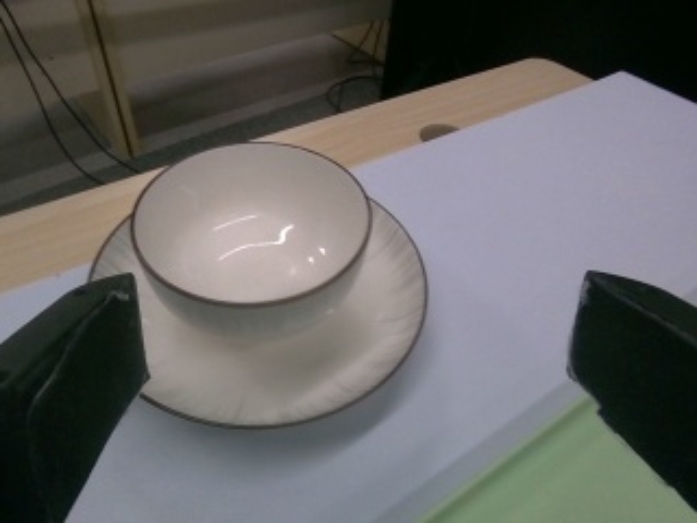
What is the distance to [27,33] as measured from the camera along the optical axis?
1041mm

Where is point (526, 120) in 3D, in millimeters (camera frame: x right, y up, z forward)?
(162, 130, 450)

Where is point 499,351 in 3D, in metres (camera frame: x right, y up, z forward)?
(0.085, -0.051, 0.274)

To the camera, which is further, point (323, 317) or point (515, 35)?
point (515, 35)

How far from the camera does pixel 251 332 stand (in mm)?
200

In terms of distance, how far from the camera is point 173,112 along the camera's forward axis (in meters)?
1.60

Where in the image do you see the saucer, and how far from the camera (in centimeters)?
(282, 382), 23.6 centimeters

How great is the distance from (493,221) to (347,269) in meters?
0.18

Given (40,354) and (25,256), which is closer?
(40,354)

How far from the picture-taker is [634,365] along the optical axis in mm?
82

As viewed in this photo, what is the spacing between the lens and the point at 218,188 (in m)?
0.26

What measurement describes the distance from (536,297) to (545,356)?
0.04 m

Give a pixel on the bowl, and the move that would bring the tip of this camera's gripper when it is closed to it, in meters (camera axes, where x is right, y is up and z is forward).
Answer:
(249,234), offset (-0.061, 0.024, 0.174)

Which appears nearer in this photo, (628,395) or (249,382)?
(628,395)

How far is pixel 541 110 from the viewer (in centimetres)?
46.8

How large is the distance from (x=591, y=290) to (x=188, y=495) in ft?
0.62

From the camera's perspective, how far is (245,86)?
1.76 metres

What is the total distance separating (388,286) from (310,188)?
0.236 feet

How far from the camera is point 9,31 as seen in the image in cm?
100.4
